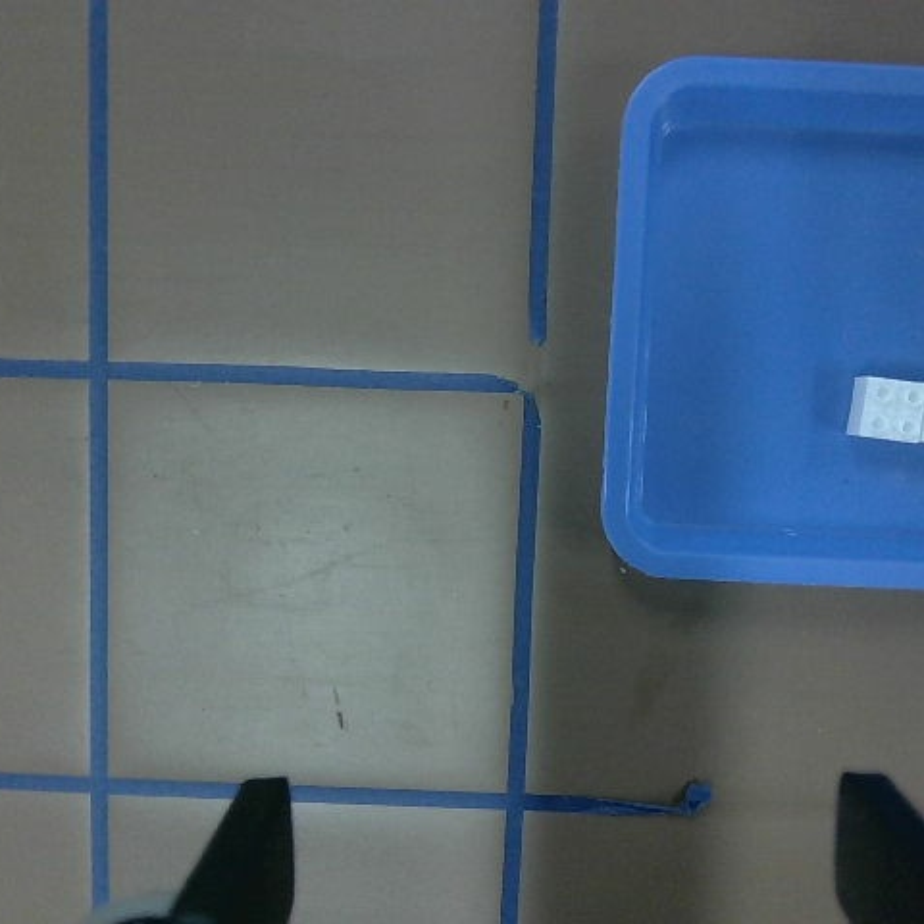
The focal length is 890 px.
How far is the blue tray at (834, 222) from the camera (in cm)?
45.0
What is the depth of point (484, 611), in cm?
50.3
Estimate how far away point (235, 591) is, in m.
0.503
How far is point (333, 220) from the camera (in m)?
0.483
